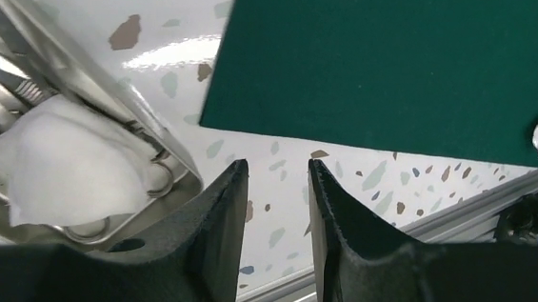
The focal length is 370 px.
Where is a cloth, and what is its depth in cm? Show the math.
Position in the image: (71, 167)
Endpoints: (71, 102), (71, 225)
Size in the image = 225 − 102 = 123 px
True size ≈ 6.5 cm
Distance = focal length × true size ÷ size in the image = 370 × 6.5 ÷ 123 = 19.6 cm
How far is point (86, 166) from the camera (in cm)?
18.5
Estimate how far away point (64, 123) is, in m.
0.174
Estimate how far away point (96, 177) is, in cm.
19.3
